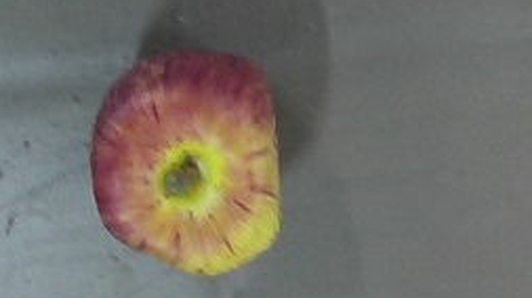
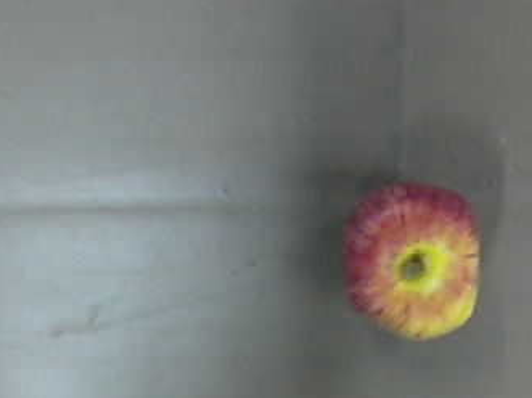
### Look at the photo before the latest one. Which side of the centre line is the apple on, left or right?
left

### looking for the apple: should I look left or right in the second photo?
right

